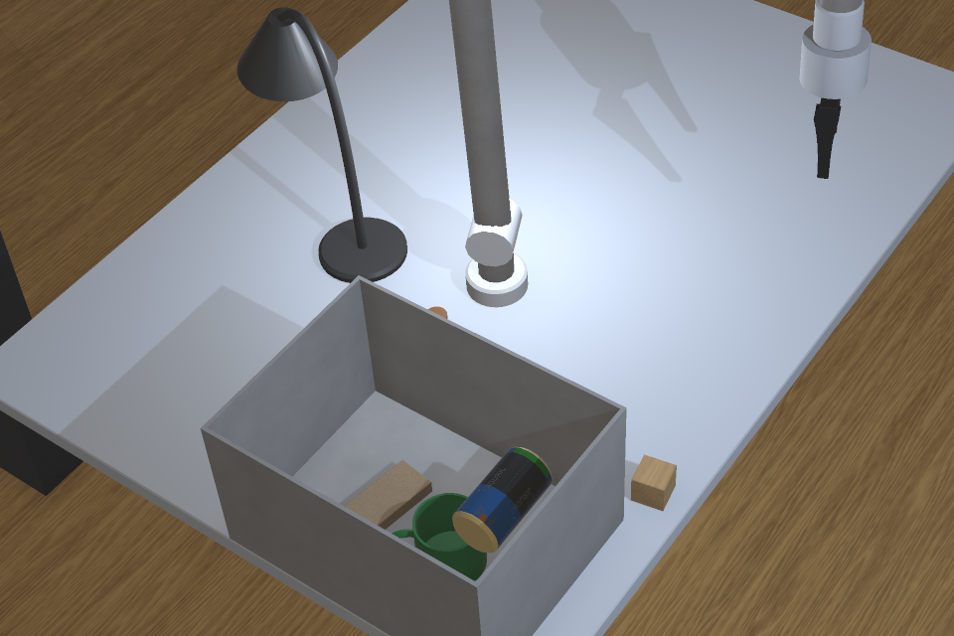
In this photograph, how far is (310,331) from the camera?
81.15 inches

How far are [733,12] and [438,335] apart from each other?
1025 mm

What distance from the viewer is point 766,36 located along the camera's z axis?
2.759 metres

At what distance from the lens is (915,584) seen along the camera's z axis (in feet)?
9.734

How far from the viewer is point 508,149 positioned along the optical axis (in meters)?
2.597

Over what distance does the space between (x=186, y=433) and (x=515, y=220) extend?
53.4cm

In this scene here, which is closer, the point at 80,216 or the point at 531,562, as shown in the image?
the point at 531,562

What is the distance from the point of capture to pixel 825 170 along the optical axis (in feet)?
6.748

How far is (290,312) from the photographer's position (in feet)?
7.808

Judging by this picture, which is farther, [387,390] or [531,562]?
[387,390]

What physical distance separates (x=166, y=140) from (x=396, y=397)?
184.6 centimetres

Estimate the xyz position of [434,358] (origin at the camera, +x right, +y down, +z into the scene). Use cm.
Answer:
(-5.4, 5.1, 212.0)

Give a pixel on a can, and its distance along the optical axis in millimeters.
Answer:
[502,499], 1954 millimeters

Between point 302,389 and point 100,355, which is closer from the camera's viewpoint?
point 302,389

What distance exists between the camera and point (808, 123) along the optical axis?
2.604m

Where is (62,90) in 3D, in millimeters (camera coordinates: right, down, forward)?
(-1010, -553, 4051)

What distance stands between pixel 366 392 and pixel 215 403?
0.209 metres

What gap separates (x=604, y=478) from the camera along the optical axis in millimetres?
1980
